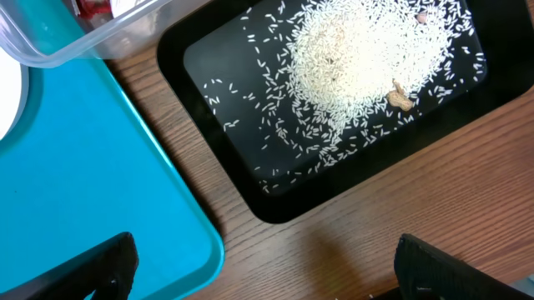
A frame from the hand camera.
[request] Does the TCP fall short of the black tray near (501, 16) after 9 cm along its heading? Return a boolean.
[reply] True
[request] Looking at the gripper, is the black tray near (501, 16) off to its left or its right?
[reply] Right
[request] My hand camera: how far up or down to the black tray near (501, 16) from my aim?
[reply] Up 7.9 cm
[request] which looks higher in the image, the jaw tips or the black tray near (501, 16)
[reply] The black tray near (501, 16)
